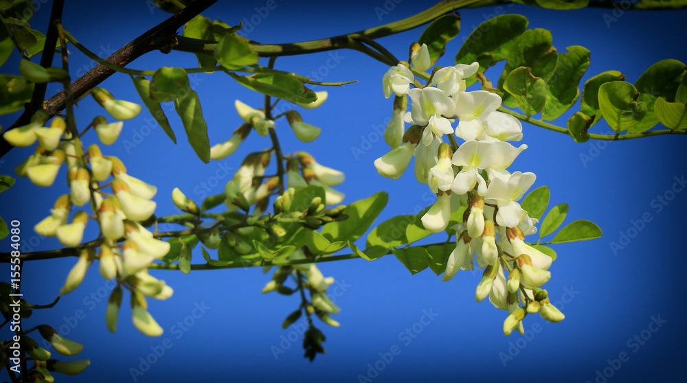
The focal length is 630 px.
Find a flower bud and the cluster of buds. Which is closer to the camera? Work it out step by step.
Flower bud: at (60, 341), depth ≈ 28.1 cm
Cluster of buds: at (469, 180), depth ≈ 23.9 cm
Depths: 23.9 < 28.1
Answer: cluster of buds
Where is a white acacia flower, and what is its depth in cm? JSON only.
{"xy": [431, 112], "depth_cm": 25.0}
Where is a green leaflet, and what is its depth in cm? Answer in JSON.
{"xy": [277, 86], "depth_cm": 25.7}
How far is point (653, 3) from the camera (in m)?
0.292
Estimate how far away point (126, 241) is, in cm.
22.3
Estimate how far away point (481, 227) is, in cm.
24.0
